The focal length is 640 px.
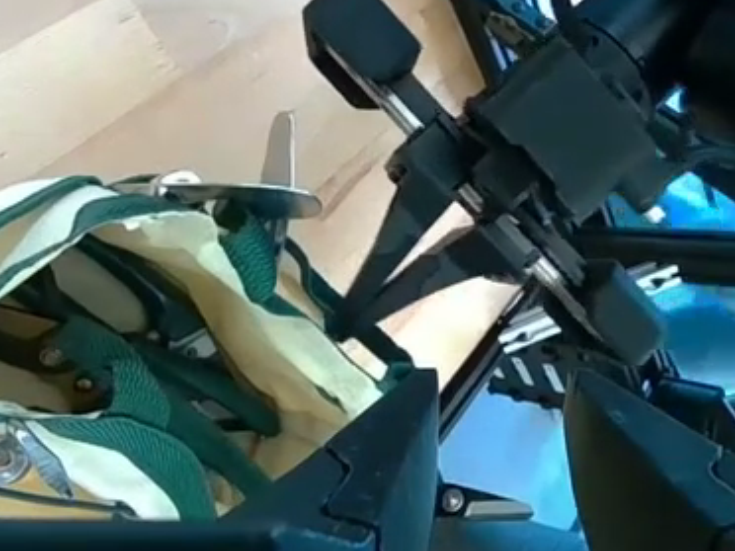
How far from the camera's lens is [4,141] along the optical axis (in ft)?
0.980

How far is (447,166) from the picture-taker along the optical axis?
255mm

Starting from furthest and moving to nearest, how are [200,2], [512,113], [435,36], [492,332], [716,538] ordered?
[492,332]
[435,36]
[200,2]
[512,113]
[716,538]

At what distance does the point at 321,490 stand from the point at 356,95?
0.240 meters

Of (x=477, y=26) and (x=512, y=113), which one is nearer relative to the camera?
(x=512, y=113)

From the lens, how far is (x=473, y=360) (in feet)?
1.685

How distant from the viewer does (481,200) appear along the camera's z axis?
0.852 ft

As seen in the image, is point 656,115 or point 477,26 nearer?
point 656,115

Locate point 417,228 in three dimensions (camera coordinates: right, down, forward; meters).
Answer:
(0.021, -0.019, 0.264)

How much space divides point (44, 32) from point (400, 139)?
0.708 feet

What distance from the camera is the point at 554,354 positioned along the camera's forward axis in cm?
65.9

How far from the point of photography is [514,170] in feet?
0.806

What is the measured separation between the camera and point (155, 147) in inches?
13.36

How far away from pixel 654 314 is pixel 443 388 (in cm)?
25.3

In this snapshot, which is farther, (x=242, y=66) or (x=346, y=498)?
(x=242, y=66)

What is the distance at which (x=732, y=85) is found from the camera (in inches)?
8.85

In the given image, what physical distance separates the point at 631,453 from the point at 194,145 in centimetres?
31.7

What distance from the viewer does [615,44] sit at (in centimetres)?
22.6

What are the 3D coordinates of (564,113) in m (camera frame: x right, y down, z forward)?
(0.064, -0.052, 0.202)

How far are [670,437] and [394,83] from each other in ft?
0.670

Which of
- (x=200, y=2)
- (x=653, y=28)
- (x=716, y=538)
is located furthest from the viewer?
(x=200, y=2)

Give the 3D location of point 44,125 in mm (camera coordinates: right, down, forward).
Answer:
(-145, -68, 307)

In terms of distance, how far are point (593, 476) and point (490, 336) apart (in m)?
0.445
